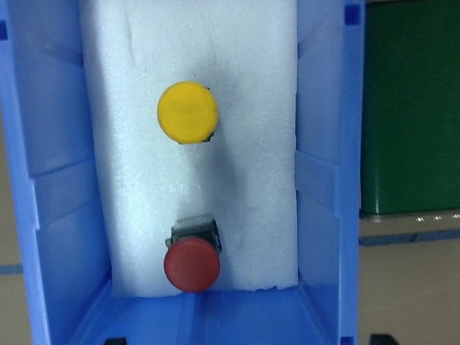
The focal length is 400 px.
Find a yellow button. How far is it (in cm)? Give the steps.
Position in the image: (187, 113)
Opposite edges: (187, 81), (187, 143)
Span in pixels = 143 - 81 = 62 px
True span ≈ 3.7 cm
Depth = focal length * true span / span in pixels = 400 * 3.7 / 62 = 23.9 cm
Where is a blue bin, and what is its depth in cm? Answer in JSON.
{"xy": [25, 212], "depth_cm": 23.8}
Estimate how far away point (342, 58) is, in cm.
21.1
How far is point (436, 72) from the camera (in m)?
0.285
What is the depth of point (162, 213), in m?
0.343
